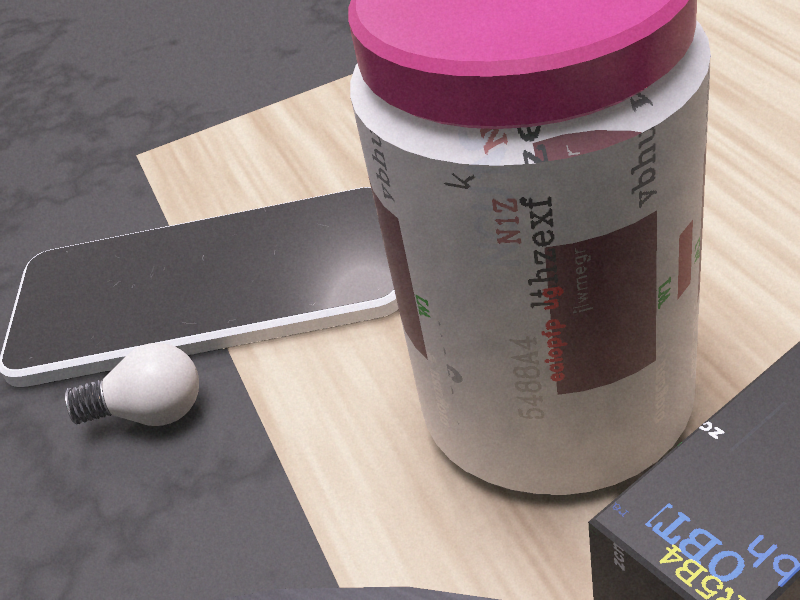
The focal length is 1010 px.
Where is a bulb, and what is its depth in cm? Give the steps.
Location: (140, 388)
Opposite edges: (85, 384), (198, 384)
Apparent size = 198 - 85 = 113 px
True size: about 3.5 cm
Depth = focal length * true size / apparent size = 1010 * 3.5 / 113 = 31.3 cm
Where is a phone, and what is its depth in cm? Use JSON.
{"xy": [199, 286], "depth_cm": 35.4}
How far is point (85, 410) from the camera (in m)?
0.309
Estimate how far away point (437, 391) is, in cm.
26.2
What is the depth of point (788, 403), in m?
0.172
